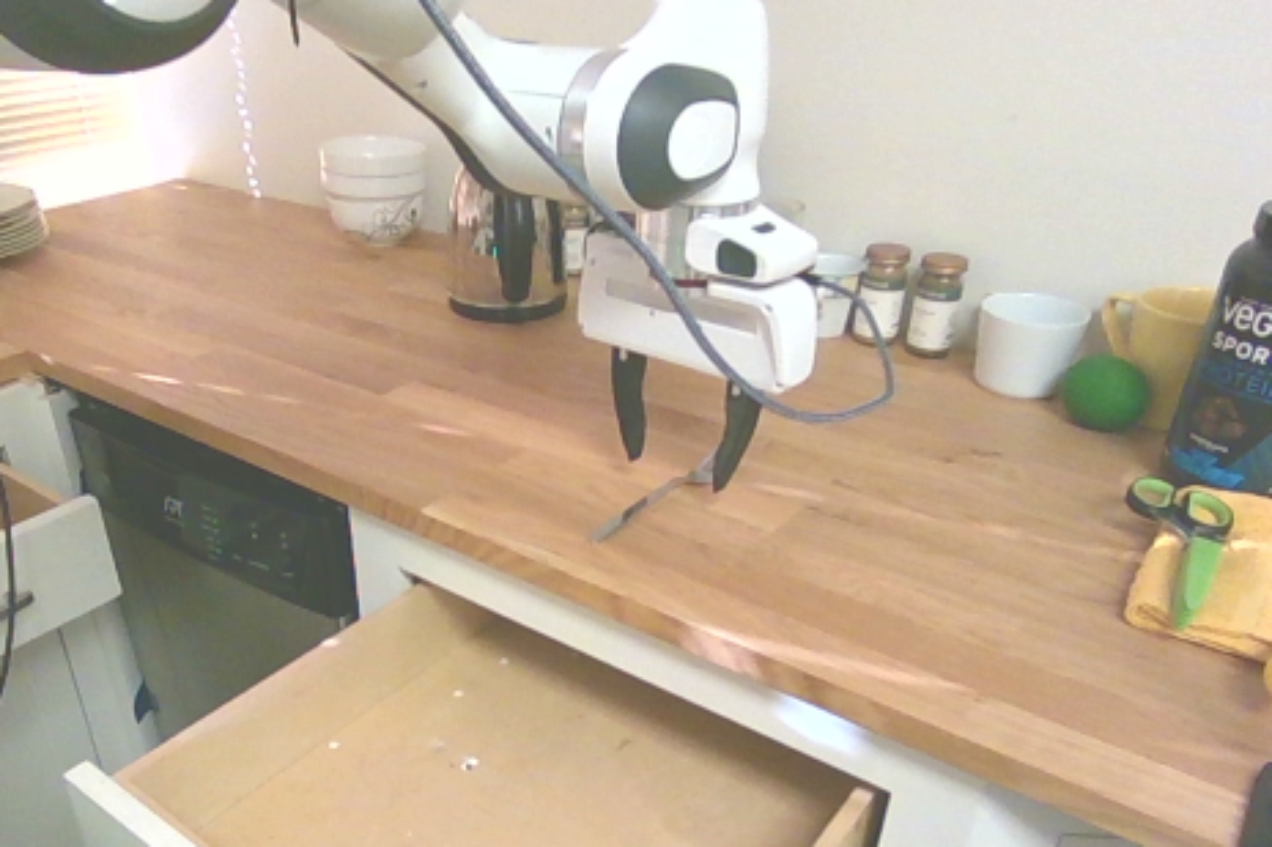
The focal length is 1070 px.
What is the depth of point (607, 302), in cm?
83.8
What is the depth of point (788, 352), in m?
0.734
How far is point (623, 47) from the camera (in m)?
0.654
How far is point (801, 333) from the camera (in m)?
0.738
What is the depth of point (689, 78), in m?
0.635
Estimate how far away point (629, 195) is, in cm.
65.5
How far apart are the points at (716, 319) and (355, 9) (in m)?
0.375
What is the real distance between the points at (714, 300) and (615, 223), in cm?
11.1
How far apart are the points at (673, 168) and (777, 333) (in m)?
0.146
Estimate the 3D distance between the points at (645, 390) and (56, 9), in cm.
59.8
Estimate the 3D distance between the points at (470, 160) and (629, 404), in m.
0.243
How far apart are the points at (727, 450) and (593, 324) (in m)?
0.150
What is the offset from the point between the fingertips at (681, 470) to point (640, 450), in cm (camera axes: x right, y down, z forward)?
-3.1, -1.8, 2.0
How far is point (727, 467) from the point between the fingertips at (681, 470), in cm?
5.6
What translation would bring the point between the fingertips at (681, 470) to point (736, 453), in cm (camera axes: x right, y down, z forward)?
3.3, -0.8, -5.1
